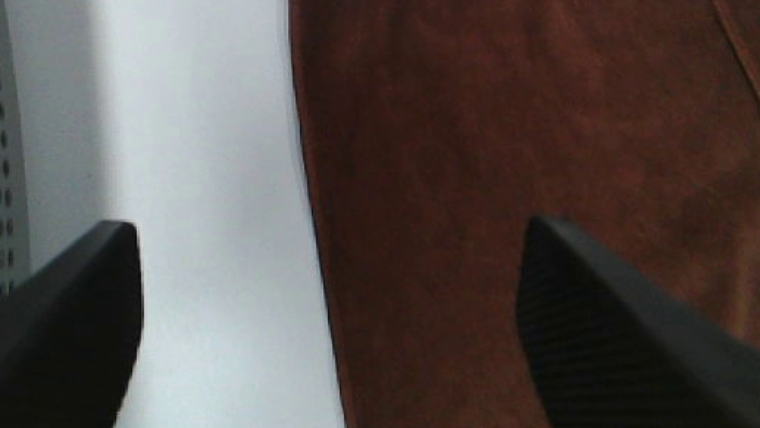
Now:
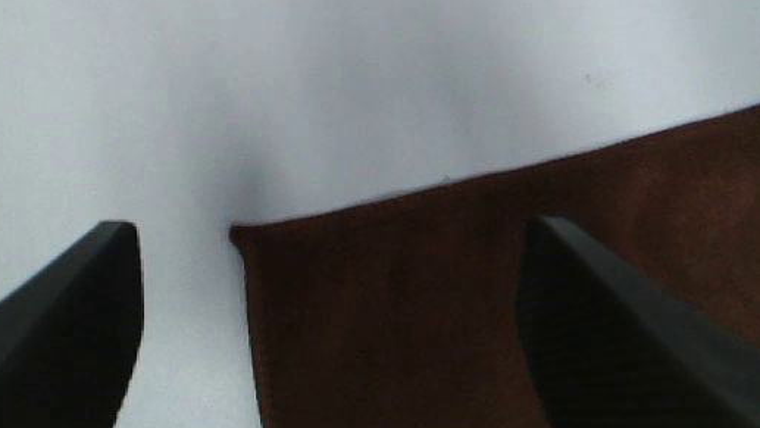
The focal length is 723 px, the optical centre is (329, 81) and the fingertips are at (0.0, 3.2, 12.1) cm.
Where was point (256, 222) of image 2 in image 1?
out of view
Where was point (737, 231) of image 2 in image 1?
[634, 4]
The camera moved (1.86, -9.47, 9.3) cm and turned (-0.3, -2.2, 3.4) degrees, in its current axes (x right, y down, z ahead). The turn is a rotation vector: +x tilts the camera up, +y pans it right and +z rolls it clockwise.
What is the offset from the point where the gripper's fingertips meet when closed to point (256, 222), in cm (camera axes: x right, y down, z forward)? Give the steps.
Same point in image 1: out of view, so can't triangulate
Depth ~ 23.6 cm
Right of the camera = (x - centre x) * depth / focal length = (256 - 329) * 23.6 / 723 = -2.4 cm
Down from the camera = (y - centre y) * depth / focal length = (222 - 81) * 23.6 / 723 = 4.6 cm
From the fingertips = (right, down, depth) - fingertips = (-2.4, 4.6, 23.6) - (0.0, 3.2, 12.1) = (-2.4, 1.4, 11.5) cm
If I closed now, would that point be between the fingertips? no
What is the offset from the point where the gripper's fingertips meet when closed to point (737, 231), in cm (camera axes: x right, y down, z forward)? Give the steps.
Same point in image 1: (634, 4)
Lens distortion: small
Without the rotation = (634, 4) rotated by (0.3, 2.2, -3.4) degrees = (662, -20)
Parallax in y = -20 - 231 = -251 px
Pixels from centre = -20 - 81 = -101 px
Depth = (focal length * move down - pixels from centre * move ahead) / parallax = (723 * (-9.47) - (-101) * 9.3) / (-251) = (-6846.81 - (-939.3)) / (-251) = -5907.51 / (-251) = 23.5 cm
Right of the camera ~ 13.1 cm
Down from the camera ~ 4.8 cm
From the fingertips = (right, down, depth) - fingertips = (13.1, 4.8, 23.5) - (0.0, 3.2, 12.1) = (13.1, 1.6, 11.4) cm
If I closed now, would that point be between the fingertips? no
